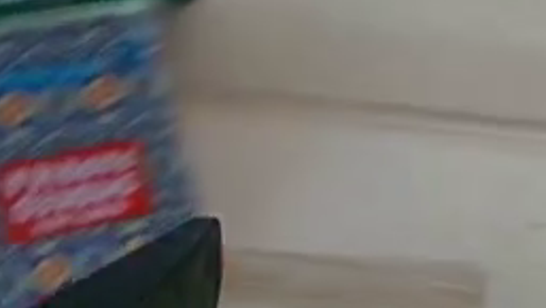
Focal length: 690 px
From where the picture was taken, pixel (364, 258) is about 25.7 cm away.
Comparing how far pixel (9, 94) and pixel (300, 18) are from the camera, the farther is pixel (300, 18).
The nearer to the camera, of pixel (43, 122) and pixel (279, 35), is pixel (43, 122).
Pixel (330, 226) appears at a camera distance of 25.4 cm.
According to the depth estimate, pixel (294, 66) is 24.5 cm from the camera.
